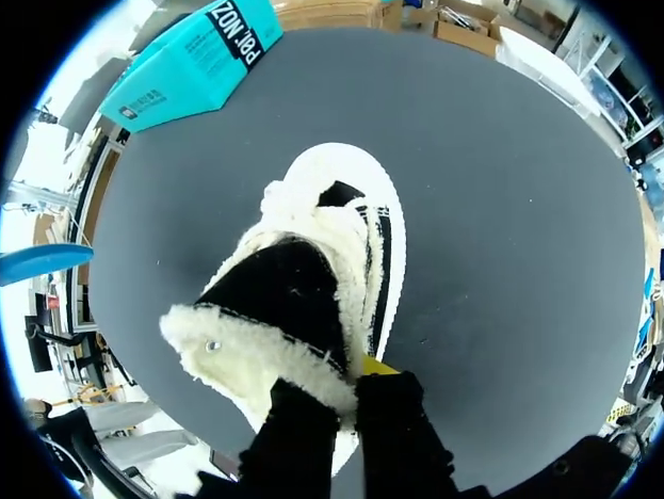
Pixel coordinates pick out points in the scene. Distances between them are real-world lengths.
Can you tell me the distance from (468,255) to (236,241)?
215 mm

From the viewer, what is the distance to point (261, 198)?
0.685 feet

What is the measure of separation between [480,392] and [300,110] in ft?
1.15

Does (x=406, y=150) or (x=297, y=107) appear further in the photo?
(x=297, y=107)

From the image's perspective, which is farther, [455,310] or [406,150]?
[406,150]

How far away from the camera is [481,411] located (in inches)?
5.41

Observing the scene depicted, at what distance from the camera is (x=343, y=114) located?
0.21m

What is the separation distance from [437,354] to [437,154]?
183mm

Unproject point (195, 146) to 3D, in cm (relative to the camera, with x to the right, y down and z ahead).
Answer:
(-19.1, -14.6, 24.7)

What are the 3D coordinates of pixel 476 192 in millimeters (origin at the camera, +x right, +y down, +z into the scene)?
(133, -55, 172)

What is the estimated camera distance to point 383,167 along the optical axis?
0.628ft

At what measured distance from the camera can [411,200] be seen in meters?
0.18

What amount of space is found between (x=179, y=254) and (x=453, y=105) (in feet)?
1.19

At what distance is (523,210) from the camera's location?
0.524 feet

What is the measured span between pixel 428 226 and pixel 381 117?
4.91 inches

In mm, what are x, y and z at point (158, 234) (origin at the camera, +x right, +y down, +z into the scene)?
(-236, -25, 237)

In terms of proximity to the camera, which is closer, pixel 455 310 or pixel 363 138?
pixel 455 310

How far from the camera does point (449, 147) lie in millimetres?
183

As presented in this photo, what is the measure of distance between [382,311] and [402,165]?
130 mm

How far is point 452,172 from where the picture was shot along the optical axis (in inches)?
7.05

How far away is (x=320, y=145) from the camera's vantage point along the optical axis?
20.6 cm
